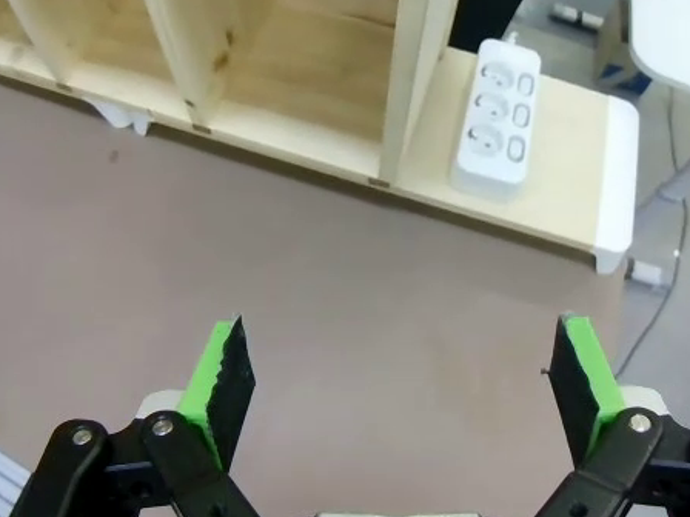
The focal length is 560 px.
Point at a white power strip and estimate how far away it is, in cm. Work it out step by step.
Pixel: (490, 165)
Edges: (466, 112), (532, 127)
Apparent span = √((532 − 466)² + (127 − 112)²) = 68 px
True span ≈ 6.8 cm
Distance = focal length × true span / apparent span = 560 × 6.8 / 68 = 56.0 cm
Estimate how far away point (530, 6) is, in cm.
200.7
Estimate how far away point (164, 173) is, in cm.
58.7
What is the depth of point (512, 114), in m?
0.552
